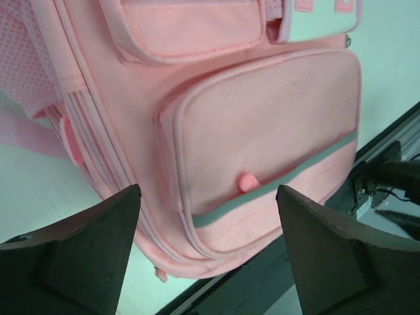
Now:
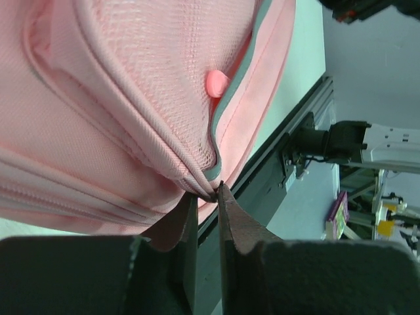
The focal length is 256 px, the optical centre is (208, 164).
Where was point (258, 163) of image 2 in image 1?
hidden
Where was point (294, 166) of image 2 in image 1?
[368, 195]
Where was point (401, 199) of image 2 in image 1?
out of view
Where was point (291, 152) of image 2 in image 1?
[366, 181]
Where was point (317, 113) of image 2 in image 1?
[407, 142]
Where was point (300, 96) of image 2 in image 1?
[385, 124]
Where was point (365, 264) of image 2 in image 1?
on the gripper
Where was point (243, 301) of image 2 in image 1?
on the gripper
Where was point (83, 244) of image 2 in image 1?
on the gripper
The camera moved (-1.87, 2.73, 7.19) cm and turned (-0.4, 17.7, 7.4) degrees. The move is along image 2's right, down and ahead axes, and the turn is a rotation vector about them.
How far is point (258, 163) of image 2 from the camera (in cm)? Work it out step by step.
Match in image 1: hidden, so can't triangulate
Depth by eye ≈ 49.8 cm
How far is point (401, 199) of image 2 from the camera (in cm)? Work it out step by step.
Match in image 1: out of view, so can't triangulate
Depth by eye ≈ 228.0 cm
